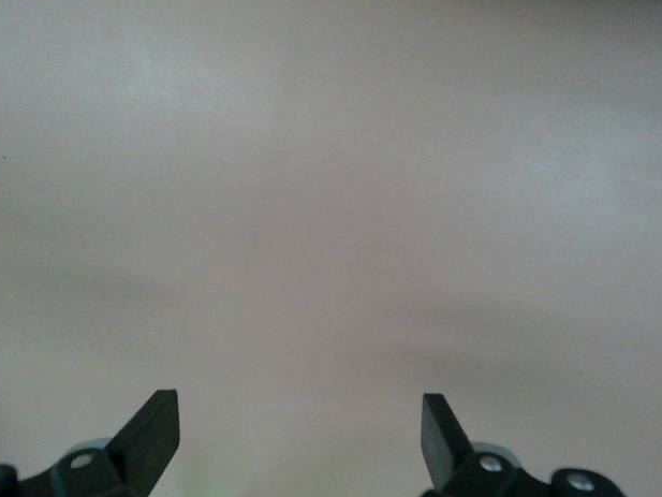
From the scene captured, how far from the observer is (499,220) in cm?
54.4

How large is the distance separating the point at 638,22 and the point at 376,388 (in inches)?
22.44

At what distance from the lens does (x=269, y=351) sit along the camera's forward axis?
58.4cm

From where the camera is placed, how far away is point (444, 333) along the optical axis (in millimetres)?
572

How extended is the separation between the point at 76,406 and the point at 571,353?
28.20 inches

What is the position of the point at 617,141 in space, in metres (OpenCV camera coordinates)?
(0.364, -0.136, 0.523)

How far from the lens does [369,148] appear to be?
21.01 inches

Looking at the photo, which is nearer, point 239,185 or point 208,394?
point 239,185

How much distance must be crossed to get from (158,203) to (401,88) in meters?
0.350

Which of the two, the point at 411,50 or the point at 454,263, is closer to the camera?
the point at 411,50

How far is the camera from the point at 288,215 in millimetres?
551

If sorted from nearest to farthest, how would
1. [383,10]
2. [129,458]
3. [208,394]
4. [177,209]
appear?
[129,458] → [383,10] → [177,209] → [208,394]

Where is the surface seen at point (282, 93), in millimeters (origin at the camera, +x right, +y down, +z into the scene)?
(-61, -195, 525)

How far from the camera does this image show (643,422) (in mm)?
584

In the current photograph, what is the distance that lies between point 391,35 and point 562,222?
0.326m

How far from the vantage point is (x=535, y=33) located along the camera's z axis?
0.504 metres

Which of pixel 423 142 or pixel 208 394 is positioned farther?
pixel 208 394

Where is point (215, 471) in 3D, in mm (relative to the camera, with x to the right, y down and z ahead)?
(-175, 337, 620)

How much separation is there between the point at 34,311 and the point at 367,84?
21.89 inches

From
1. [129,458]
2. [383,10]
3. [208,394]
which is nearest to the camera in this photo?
[129,458]

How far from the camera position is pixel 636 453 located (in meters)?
0.592

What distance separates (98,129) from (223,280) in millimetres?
256

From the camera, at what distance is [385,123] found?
0.528m
